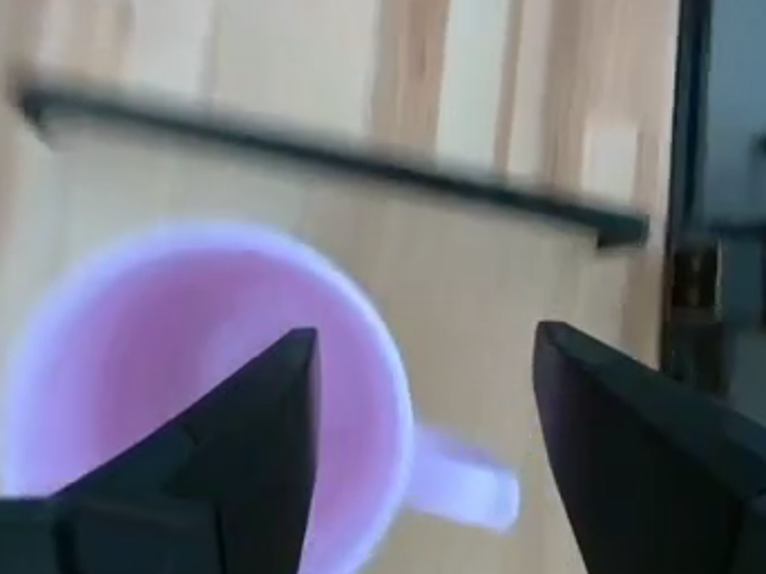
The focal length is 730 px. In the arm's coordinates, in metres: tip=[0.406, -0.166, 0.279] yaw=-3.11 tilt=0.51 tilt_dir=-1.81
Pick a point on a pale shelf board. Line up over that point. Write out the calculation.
Pale shelf board: pixel (496, 289)
Going straight down, the gripper lands at: (299, 340)
Error right in the image: about 0.109 m
Error up in the image: about 0.028 m
Image right, in the arm's axes = (cos(yaw), sin(yaw)) = (cos(-3.11), sin(-3.11)) = (-1.000, -0.032)
Image up, in the arm's axes = (-sin(yaw), cos(yaw)) = (0.032, -1.000)
Move = error right * image right + error up * image up = 0.109 * (-1.000, -0.032) + 0.028 * (0.032, -1.000) = (-0.108, -0.031) m
Goal = tip + move = (0.406, -0.166) + (-0.108, -0.031) = (0.298, -0.197) m
Length of the move = sqrt((-0.108)^2 + (-0.031)^2) = 0.112 m
Lined up already (within 0.02 m)? 0.112 >= 0.02, so no
